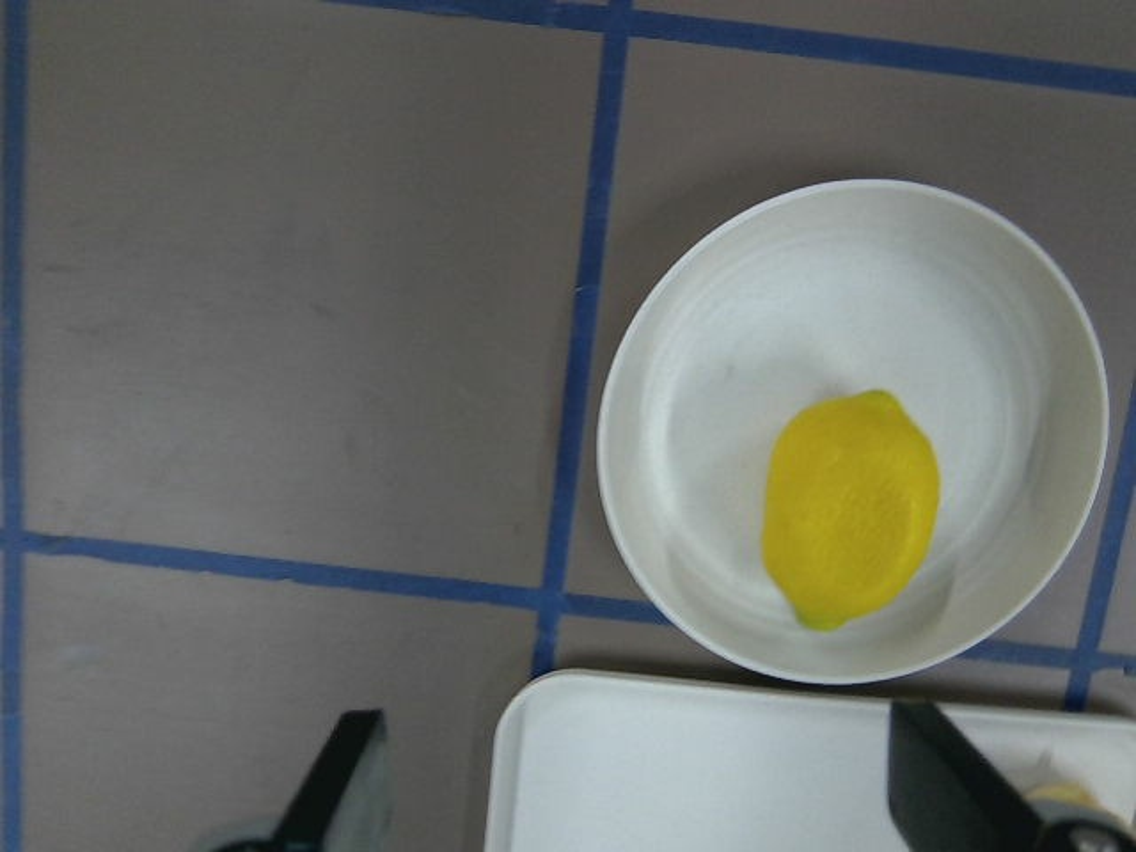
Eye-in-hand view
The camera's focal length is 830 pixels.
Q1. If a lid made to fit the bowl near x=842, y=288 were put over the lemon, would it be too small?
[A] no
[B] yes
A1. A

Q2. Which half of the photo could you skip when looking for the lemon, right or left?
[A] left
[B] right
A2. A

Q3. To slip past the lemon without contact, should the gripper travel along the left or right part of the frame?
[A] left
[B] right
A3. A

Q4. To set a sponge in the opposite half of the image from the bowl near x=842, y=288, should the robot put it in the left or right half?
[A] left
[B] right
A4. A

